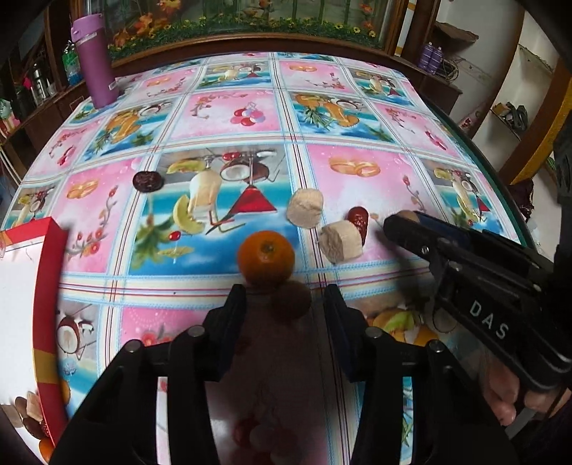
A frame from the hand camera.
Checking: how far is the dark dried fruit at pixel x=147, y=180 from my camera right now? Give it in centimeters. It's roughly 15.1 centimeters from the lens.
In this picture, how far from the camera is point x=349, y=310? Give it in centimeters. It's about 9.1 centimeters away.
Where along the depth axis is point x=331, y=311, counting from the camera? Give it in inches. 3.8 inches.
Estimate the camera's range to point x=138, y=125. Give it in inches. About 8.5 inches.
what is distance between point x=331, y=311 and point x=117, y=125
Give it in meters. It's about 0.348 meters.
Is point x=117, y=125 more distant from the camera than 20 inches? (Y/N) N
